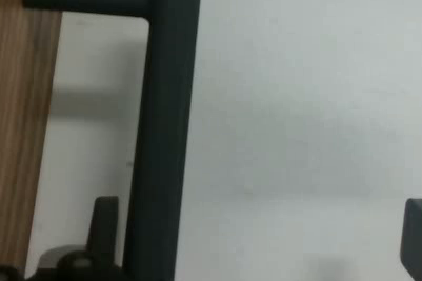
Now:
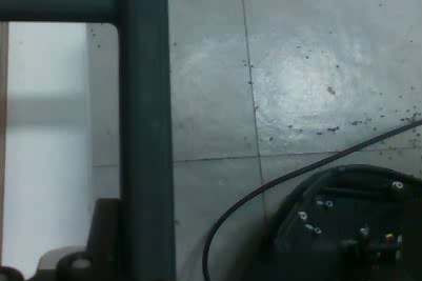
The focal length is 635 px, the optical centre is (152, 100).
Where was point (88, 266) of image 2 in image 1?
on the gripper
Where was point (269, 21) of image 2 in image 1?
out of view
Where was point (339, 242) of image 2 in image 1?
out of view
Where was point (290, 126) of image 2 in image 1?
out of view
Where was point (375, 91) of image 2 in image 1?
out of view
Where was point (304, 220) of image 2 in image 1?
out of view
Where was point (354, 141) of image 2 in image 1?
out of view
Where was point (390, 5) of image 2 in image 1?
out of view
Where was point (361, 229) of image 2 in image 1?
out of view
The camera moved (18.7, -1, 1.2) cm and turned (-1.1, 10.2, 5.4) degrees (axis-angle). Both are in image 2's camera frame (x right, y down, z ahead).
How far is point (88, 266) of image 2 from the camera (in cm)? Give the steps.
Same point in image 1: it moves with the camera, so can't triangulate
Depth by eye ≈ 12.7 cm
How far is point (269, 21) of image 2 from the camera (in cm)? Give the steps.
Same point in image 1: out of view, so can't triangulate
Depth by eye ≈ 90.5 cm
